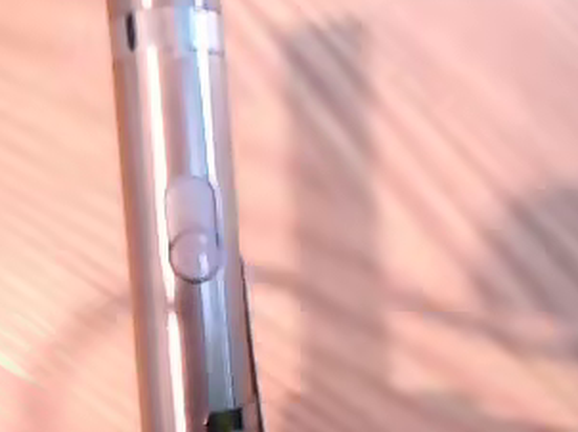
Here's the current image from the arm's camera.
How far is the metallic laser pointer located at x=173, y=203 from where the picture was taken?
Roughly 12.5 cm
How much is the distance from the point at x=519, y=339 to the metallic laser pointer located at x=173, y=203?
Roughly 8.8 cm
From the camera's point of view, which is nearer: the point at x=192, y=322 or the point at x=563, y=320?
The point at x=192, y=322
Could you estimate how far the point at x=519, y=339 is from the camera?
Roughly 18.1 cm
